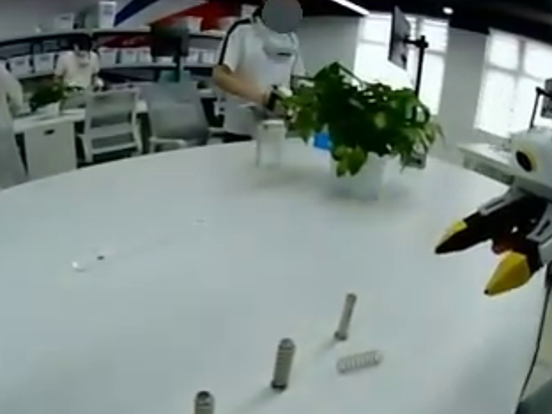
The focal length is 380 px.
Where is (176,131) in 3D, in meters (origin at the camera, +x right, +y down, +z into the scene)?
(-0.608, -0.492, 2.273)

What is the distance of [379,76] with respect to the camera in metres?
5.762

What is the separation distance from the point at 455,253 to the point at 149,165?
86.7 cm

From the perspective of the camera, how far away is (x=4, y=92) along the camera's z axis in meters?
1.924

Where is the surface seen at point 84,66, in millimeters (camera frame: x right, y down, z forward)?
(-2274, -1901, 4028)

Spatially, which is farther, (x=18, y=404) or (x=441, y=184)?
(x=441, y=184)

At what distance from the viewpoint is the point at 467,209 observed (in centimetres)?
105.7

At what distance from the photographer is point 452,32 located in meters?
5.115

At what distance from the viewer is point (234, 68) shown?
1.658 meters

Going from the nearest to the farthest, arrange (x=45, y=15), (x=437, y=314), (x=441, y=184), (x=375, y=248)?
1. (x=437, y=314)
2. (x=375, y=248)
3. (x=441, y=184)
4. (x=45, y=15)

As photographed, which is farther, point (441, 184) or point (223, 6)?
point (223, 6)

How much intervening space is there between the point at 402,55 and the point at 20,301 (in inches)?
93.51

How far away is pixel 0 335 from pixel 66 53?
15.768 feet

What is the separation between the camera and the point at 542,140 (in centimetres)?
28.9

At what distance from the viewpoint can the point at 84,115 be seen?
109.48 inches

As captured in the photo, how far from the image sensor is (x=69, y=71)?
12.943 feet

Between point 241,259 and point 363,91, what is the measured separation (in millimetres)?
531

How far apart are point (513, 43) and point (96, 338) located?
6.182 m

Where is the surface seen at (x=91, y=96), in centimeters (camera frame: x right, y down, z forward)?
(-144.4, -98.3, 271.2)

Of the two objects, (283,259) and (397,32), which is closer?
(283,259)

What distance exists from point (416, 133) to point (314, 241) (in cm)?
40.9

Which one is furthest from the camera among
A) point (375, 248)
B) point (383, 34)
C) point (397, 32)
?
point (383, 34)

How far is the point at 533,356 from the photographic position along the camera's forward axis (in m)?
0.418
